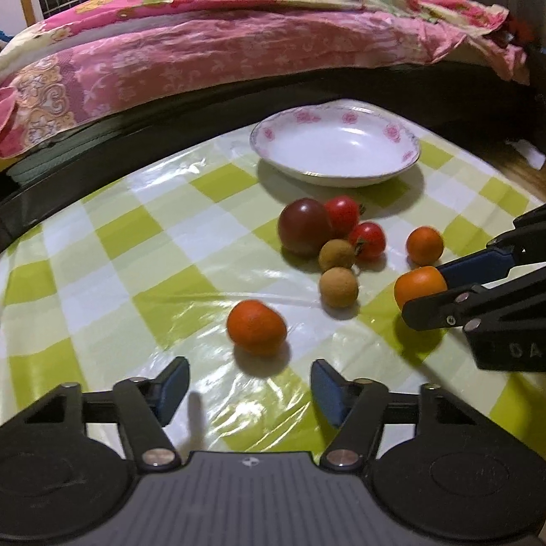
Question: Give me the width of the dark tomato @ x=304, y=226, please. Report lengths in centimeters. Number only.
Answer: 3.8

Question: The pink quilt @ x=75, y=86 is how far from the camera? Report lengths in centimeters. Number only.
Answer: 25.7

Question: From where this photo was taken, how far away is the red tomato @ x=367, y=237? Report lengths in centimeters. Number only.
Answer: 21.1

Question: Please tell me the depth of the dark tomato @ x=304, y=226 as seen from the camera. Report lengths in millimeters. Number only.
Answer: 212

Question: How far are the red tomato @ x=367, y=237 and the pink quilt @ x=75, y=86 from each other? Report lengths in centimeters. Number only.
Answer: 34.5

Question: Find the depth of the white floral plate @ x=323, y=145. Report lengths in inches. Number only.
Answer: 12.8

